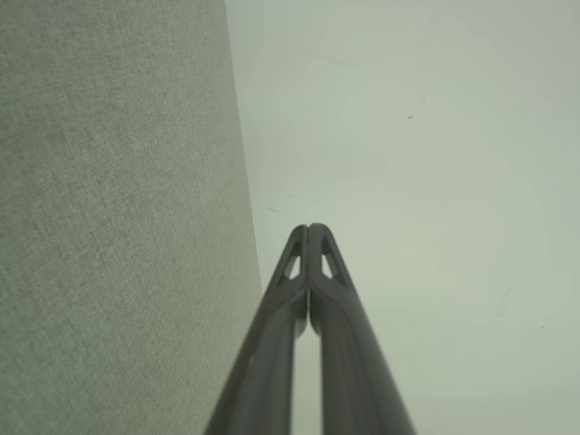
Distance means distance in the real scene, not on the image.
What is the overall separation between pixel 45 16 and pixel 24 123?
5.6 cm

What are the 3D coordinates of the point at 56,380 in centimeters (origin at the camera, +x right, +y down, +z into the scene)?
(-11.9, 8.3, 17.0)

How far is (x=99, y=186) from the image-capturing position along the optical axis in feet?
0.658

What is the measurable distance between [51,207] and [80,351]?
80 millimetres

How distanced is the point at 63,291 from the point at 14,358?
3.7cm

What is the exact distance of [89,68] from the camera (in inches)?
7.60

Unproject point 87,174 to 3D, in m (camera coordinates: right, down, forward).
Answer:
(-0.114, -0.024, 0.193)

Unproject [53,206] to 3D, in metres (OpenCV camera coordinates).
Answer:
(-0.119, -0.006, 0.172)

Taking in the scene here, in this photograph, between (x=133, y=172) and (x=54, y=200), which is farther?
(x=133, y=172)

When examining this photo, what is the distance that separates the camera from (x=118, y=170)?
0.214m

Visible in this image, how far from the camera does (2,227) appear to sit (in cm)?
14.6

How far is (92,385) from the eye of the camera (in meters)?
0.191

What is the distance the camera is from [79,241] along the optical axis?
0.612ft

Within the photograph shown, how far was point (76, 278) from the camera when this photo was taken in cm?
18.4

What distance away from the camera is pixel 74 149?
0.185 meters

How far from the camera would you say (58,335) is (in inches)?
6.80

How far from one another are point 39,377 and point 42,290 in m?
0.042
